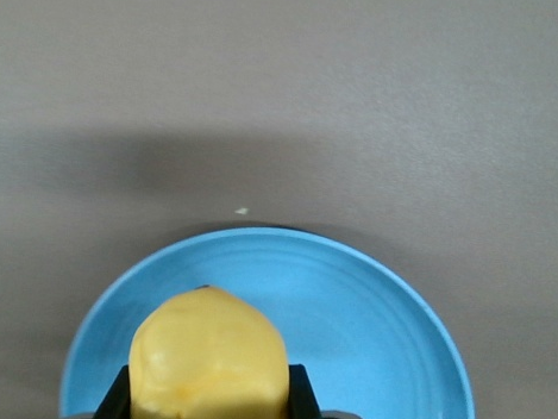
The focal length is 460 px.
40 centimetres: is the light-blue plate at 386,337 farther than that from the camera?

No.

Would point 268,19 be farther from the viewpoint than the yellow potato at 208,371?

Yes.

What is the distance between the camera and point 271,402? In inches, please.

Around 5.1 inches.

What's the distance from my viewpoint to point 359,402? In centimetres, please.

Around 23.9 centimetres.

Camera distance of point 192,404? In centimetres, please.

Around 12.4 centimetres.

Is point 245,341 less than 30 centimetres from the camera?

Yes.

